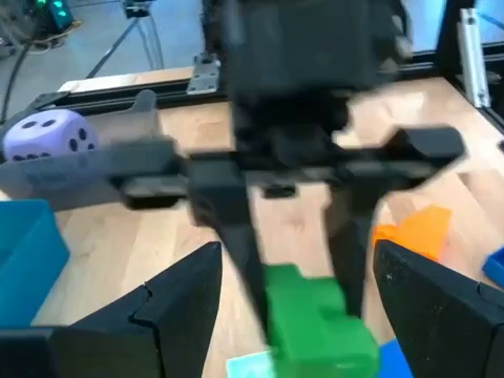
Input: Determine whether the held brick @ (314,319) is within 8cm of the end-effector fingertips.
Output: Yep
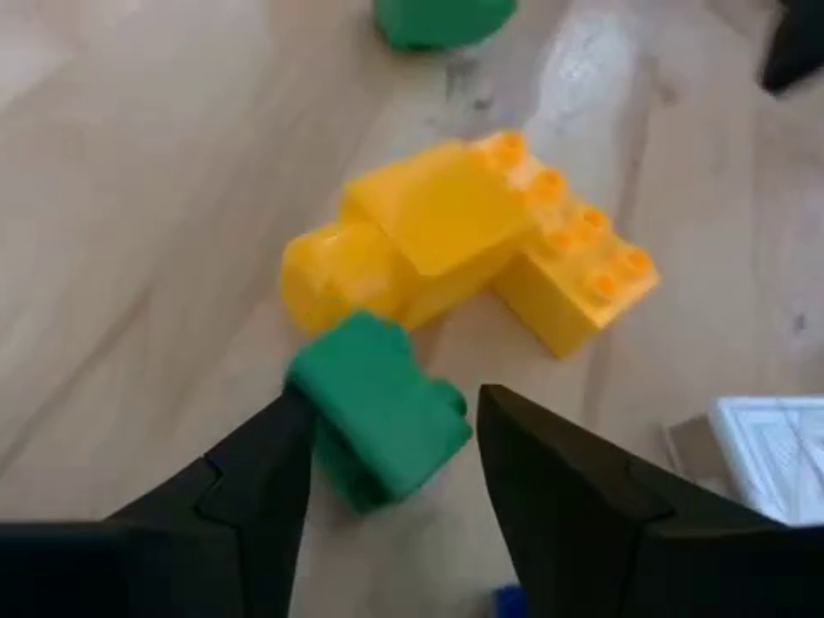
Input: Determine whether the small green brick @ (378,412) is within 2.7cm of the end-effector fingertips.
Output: Yep
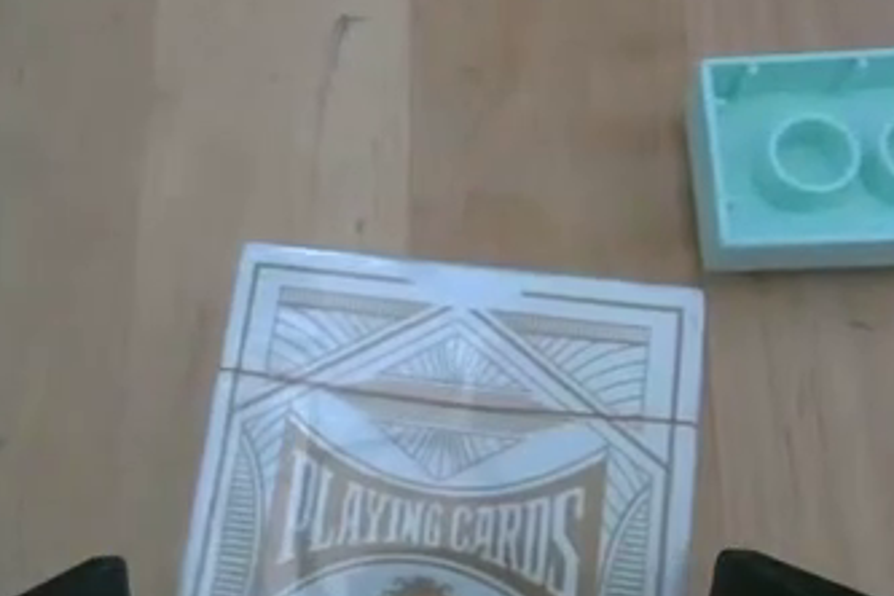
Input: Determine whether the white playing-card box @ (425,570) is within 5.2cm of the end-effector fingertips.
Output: Yep
